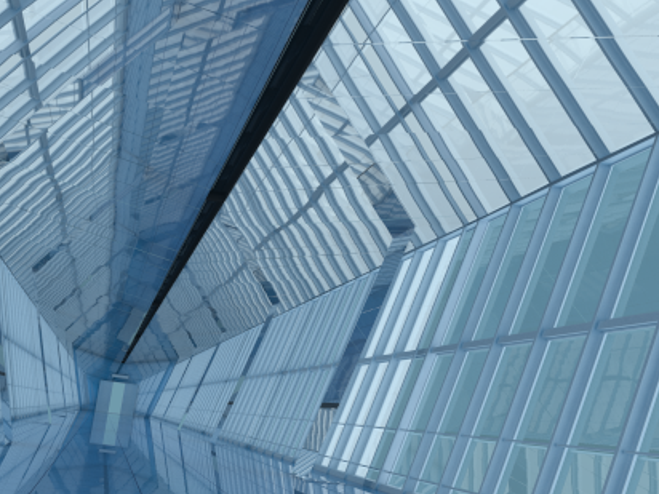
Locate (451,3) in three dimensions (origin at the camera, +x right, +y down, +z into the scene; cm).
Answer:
(85, -168, 933)

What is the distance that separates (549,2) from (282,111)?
390 centimetres

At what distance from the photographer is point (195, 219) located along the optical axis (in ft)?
72.7

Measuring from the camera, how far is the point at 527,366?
56.3 feet

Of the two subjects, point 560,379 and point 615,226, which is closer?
point 560,379

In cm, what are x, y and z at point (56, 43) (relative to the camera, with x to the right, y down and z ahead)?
(-259, -192, 1282)

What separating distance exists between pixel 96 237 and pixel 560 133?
48.5ft

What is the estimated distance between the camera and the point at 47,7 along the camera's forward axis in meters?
11.6

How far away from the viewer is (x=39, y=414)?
1623 inches

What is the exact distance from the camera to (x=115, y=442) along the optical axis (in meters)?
31.5

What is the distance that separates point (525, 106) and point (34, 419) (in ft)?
99.4

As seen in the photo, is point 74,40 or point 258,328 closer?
point 74,40

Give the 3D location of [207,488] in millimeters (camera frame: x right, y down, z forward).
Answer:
(-1416, 2721, 16896)

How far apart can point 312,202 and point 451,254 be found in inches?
192

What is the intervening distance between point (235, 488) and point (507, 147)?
544 cm

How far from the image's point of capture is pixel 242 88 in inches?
480

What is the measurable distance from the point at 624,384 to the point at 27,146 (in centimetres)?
1707

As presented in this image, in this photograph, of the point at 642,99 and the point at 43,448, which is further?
the point at 43,448

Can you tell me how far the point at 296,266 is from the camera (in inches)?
1196

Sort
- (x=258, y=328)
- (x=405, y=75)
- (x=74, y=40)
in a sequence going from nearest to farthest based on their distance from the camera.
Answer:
(x=405, y=75)
(x=74, y=40)
(x=258, y=328)

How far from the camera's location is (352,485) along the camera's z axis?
23.2 metres

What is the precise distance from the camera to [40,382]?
41.3m

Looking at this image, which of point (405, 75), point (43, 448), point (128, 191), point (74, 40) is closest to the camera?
point (405, 75)
